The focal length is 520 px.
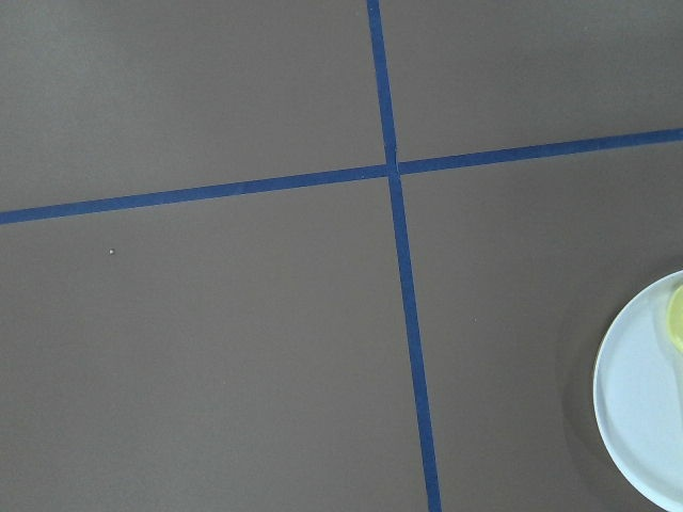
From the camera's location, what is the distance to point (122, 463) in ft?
1.377

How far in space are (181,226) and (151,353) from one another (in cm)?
10.7

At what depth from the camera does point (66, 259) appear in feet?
1.421

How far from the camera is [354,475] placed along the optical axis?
0.410 metres

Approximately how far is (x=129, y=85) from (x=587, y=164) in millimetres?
386

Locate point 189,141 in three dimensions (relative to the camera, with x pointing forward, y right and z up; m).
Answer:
(0.436, -0.166, 0.096)

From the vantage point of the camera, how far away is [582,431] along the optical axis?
40.3 centimetres

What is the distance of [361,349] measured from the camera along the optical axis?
1.365ft

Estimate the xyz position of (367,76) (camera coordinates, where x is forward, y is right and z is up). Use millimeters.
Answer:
(431, -17, 149)

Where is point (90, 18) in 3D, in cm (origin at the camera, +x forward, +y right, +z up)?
(44.8, -25.8, 20.5)

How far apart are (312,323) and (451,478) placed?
0.163 m

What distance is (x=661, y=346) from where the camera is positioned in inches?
15.04

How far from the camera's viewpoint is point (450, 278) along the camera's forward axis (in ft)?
1.360

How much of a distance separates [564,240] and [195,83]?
13.01 inches

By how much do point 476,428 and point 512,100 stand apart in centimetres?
26.2

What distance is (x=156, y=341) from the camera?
42.5cm

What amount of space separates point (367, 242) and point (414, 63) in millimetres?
152

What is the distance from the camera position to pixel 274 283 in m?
0.424
